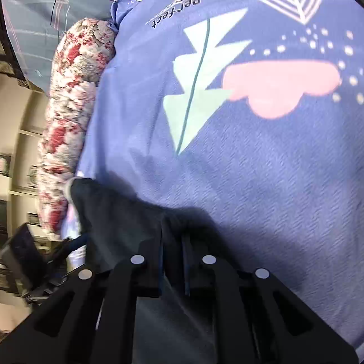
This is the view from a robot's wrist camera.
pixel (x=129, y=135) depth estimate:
0.235 metres
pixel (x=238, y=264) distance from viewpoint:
0.101 metres
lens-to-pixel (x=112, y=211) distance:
0.180 metres
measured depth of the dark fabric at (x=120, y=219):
0.169 metres
